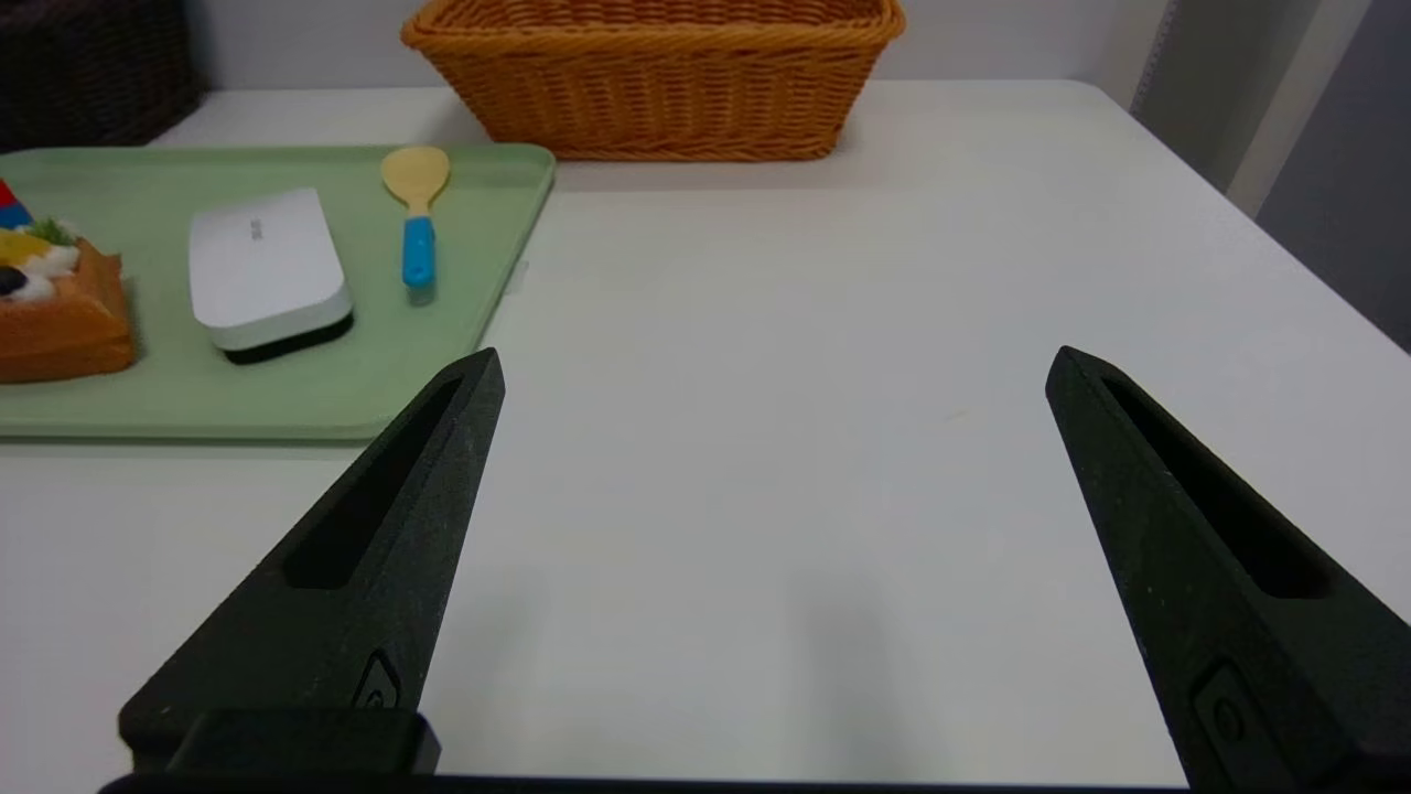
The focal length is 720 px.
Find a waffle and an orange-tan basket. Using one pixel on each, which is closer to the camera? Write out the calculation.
Waffle: at (60, 319), depth ≈ 28.6 cm
Orange-tan basket: at (661, 78), depth ≈ 41.3 cm
Depths: 28.6 < 41.3
Answer: waffle
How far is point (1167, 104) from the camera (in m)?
0.67
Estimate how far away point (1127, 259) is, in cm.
36.5
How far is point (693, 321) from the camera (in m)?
0.33
